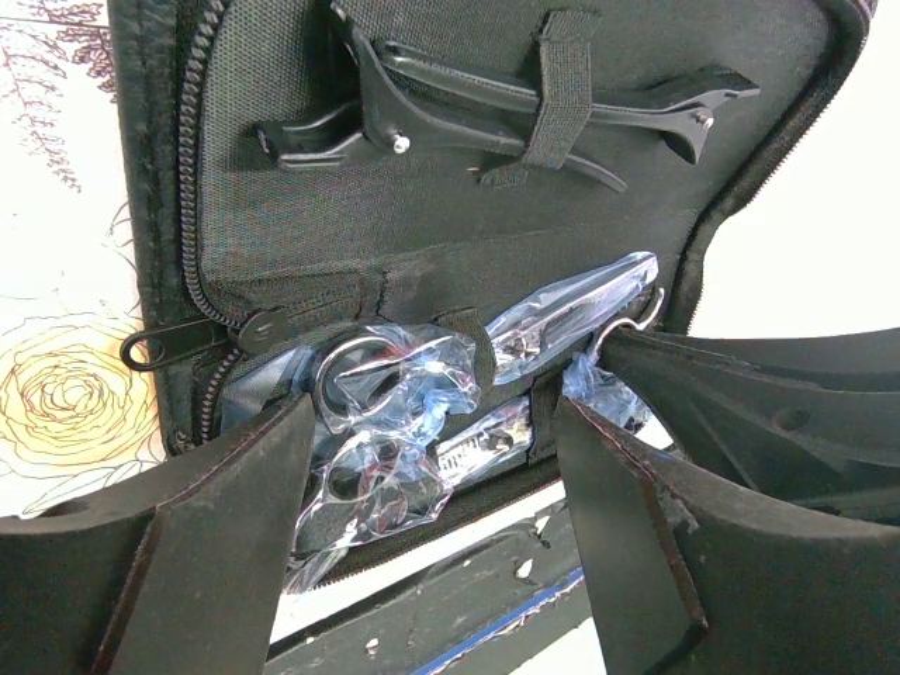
> distance left right from fingers to the black elastic strap at pixel 564,113? No need to be exact. Use a full sentence.
Taken left-right from the claw, the black elastic strap at pixel 564,113 is located 1 inch right.
